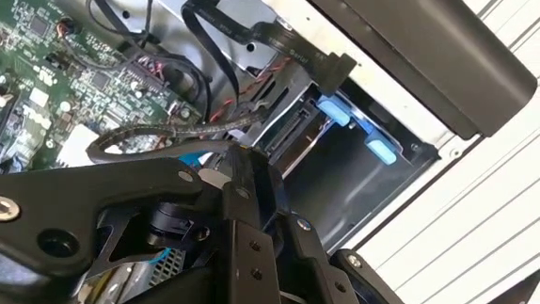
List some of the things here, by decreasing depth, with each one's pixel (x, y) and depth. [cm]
- blue plastic latch: [381, 147], 17.6 cm
- blue plastic latch: [334, 107], 16.9 cm

